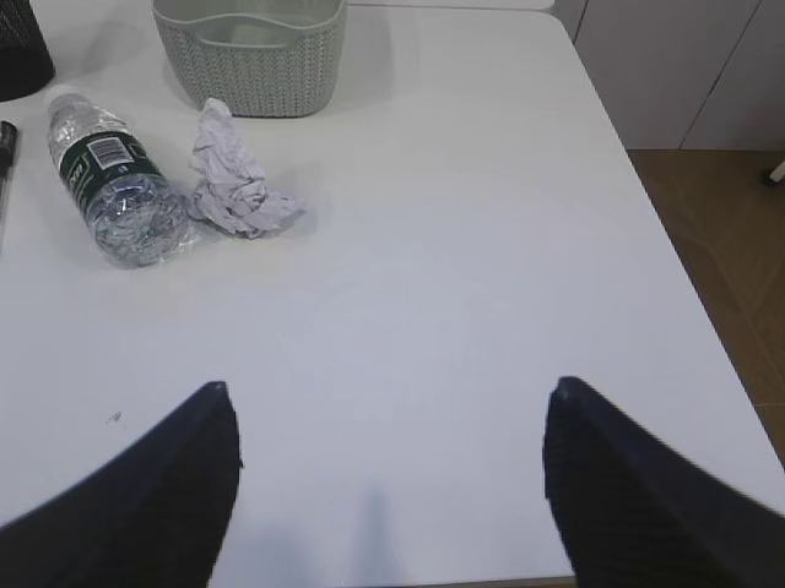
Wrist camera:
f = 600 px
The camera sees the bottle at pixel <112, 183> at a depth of 38.7 centimeters.
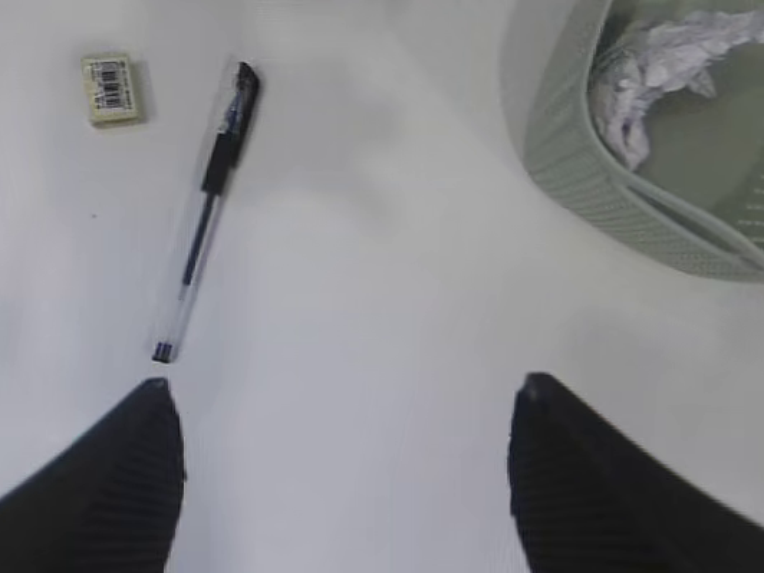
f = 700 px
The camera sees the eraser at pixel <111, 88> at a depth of 33.3 centimeters.
